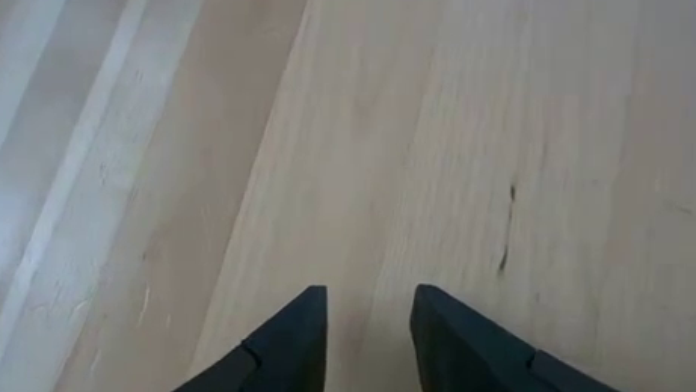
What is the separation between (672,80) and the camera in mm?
105

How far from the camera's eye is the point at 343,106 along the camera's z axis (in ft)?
0.44

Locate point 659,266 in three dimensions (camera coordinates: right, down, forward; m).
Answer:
(0.058, 0.013, 0.094)

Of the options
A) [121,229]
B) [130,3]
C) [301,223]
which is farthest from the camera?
[130,3]

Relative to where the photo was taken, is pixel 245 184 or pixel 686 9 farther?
pixel 245 184

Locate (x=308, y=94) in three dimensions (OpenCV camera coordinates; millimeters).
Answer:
(-11, -29, 140)

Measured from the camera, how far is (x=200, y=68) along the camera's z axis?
0.16m

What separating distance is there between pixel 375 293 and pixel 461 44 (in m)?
0.06

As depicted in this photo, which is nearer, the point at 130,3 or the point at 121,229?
the point at 121,229

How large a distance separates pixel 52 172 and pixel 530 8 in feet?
0.55

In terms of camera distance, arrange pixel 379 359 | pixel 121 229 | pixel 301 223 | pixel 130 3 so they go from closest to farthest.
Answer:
pixel 379 359 → pixel 301 223 → pixel 121 229 → pixel 130 3

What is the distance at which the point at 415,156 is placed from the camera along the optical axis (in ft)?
0.39

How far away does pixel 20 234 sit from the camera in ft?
0.56

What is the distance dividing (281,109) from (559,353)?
0.10m

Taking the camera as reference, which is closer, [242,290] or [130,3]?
[242,290]

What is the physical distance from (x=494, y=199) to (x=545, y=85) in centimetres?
3.0

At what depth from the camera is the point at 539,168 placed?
0.354ft

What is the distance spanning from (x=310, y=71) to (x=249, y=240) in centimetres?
5.2

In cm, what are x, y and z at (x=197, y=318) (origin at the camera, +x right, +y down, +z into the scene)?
(-4.0, 3.3, 12.7)

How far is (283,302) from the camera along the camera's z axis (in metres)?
0.12

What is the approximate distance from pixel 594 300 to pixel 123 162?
14.4 cm

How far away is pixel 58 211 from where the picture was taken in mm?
166

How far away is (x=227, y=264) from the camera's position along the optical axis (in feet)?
0.42
